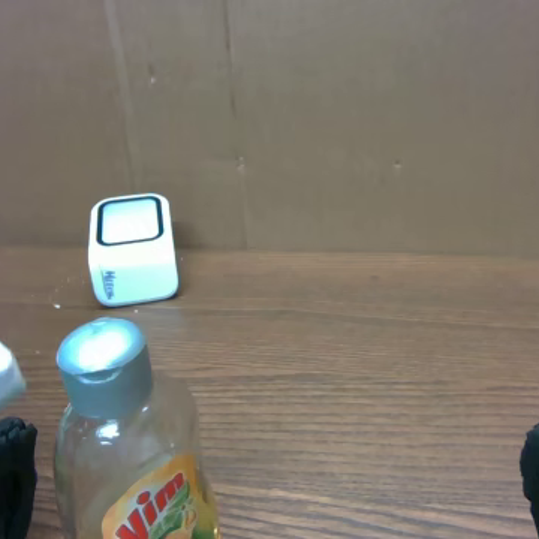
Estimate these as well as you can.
Before I pick it up, is the white barcode scanner at pixel column 134, row 270 wider than 0.11 meters?
no
quick check: the bottle at pixel column 134, row 493 or the white barcode scanner at pixel column 134, row 270 closer to cam?
bottle
